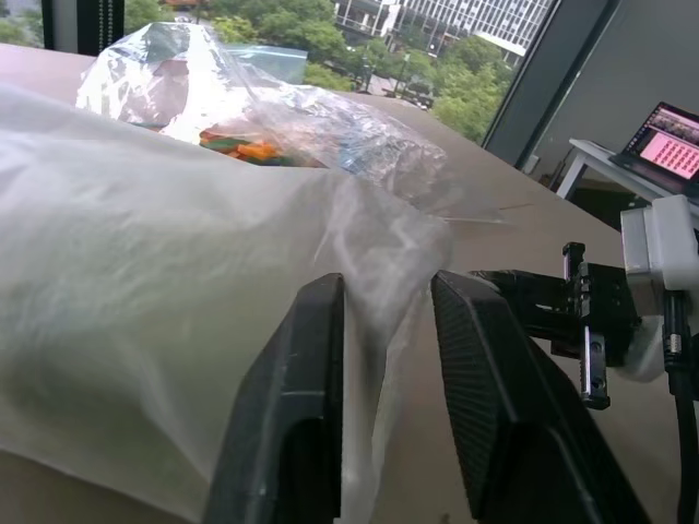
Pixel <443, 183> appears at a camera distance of forty-eight centimetres.
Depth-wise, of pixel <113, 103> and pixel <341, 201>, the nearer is pixel <341, 201>.
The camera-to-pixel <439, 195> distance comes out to forty-five centimetres.
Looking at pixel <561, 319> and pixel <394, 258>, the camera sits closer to pixel <394, 258>.
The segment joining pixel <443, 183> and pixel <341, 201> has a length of thirty-seven centimetres.
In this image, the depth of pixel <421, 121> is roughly seventy-one centimetres.
